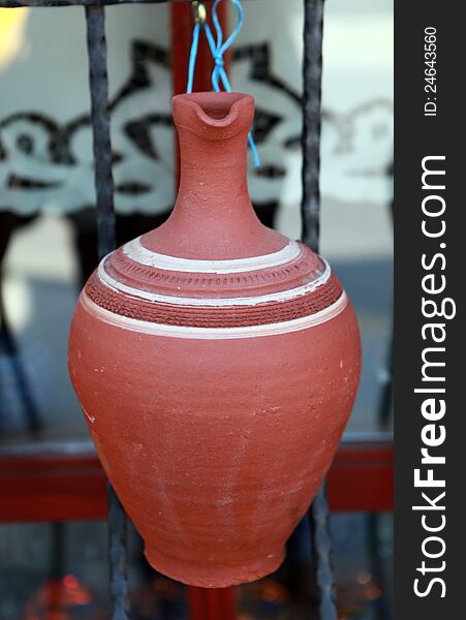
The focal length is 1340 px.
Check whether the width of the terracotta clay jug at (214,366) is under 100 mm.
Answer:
No
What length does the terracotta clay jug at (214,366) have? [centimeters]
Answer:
28.0 cm
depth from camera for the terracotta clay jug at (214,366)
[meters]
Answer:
0.733 m
